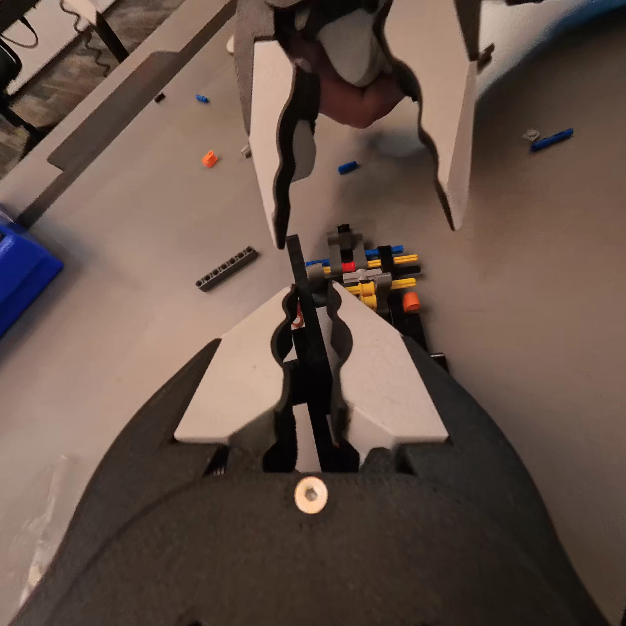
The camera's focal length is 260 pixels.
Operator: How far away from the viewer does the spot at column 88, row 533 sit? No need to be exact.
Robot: Roughly 5 cm from the viewpoint.
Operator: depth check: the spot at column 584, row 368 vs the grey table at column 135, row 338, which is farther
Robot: Looks like the grey table at column 135, row 338.
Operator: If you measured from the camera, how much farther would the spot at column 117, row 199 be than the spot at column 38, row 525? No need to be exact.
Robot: 12 cm.
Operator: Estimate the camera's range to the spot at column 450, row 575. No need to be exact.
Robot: That's 4 cm.
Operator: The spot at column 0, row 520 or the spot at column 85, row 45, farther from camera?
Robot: The spot at column 85, row 45.
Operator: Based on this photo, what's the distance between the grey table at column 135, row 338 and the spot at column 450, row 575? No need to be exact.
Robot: Somewhere around 24 cm.
